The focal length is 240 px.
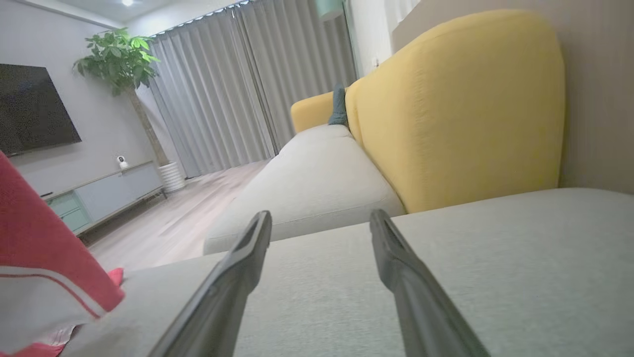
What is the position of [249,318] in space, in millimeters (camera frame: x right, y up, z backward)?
(-77, -136, -275)

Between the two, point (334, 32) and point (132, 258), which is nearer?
point (132, 258)

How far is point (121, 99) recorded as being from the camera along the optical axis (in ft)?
9.86

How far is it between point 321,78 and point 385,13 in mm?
2017

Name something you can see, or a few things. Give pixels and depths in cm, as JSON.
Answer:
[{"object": "low cabinet", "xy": [104, 191], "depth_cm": 219.4}, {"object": "garment", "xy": [45, 268], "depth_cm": 25.0}, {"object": "yellow backrest", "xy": [456, 108], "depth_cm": 44.9}]

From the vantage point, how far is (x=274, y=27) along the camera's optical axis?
3226 mm

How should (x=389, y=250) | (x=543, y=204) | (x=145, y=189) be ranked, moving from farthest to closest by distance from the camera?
(x=145, y=189) > (x=543, y=204) > (x=389, y=250)

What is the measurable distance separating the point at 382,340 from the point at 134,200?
9.907ft

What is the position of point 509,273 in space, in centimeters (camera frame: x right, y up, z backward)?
(19.5, -7.7, -24.3)

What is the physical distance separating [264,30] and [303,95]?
0.97m

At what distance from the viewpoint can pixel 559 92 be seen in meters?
0.43

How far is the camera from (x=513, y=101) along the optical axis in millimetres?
433

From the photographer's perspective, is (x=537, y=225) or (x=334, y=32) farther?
(x=334, y=32)

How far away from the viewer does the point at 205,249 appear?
2.182ft

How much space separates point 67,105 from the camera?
91.91 inches

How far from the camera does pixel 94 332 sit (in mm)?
324

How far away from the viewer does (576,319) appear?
0.18m

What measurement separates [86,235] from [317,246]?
2.96m
